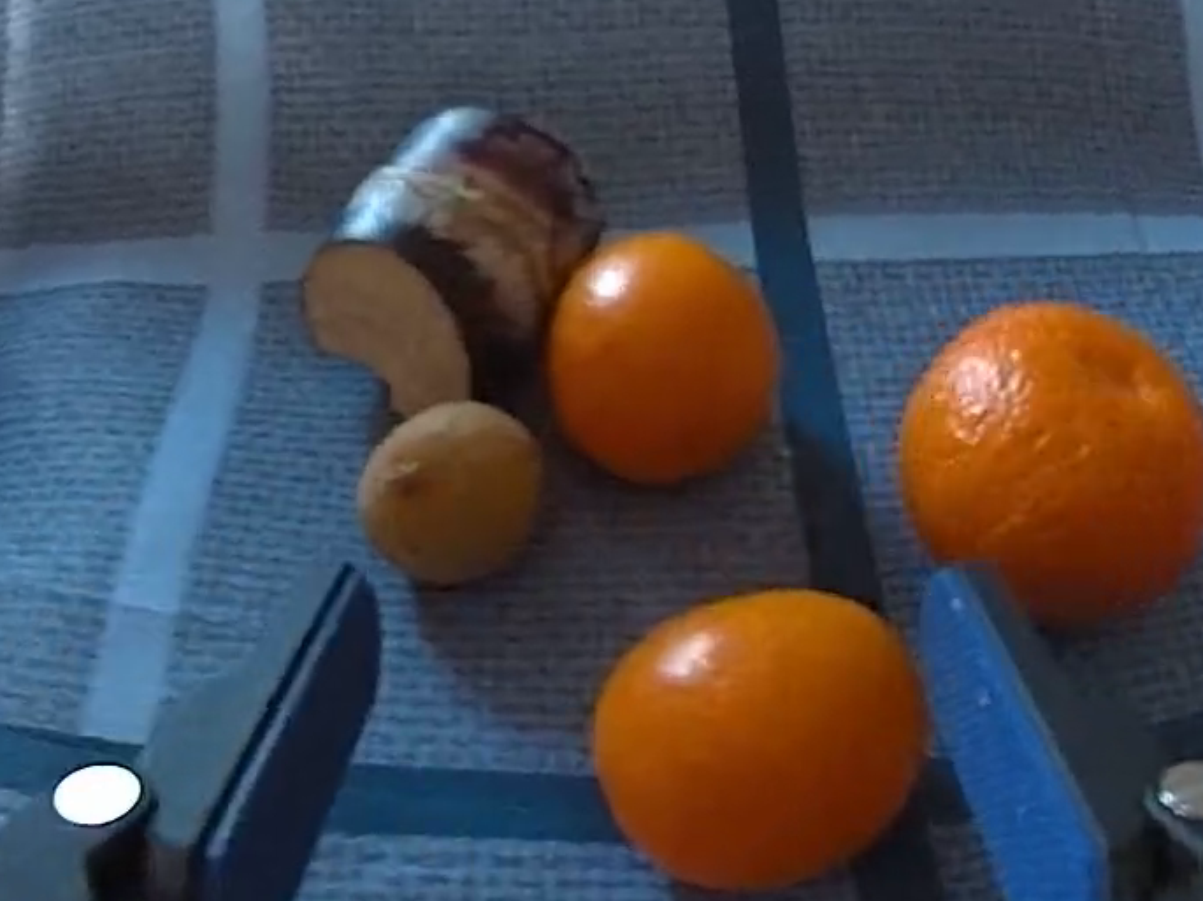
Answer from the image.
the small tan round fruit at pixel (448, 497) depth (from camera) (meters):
0.14
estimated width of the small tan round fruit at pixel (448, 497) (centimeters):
3
